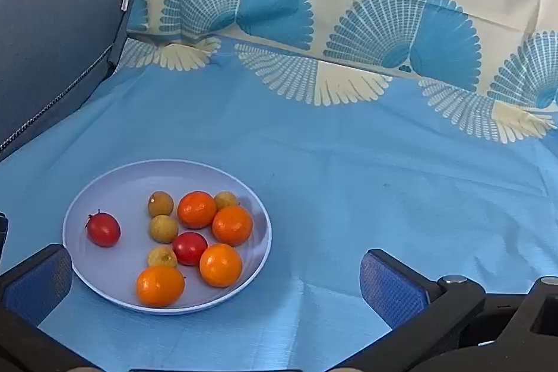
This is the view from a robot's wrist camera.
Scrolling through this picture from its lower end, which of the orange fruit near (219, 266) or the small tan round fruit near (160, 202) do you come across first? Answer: The orange fruit
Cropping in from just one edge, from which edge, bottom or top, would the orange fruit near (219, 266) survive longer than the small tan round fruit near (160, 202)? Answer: Top
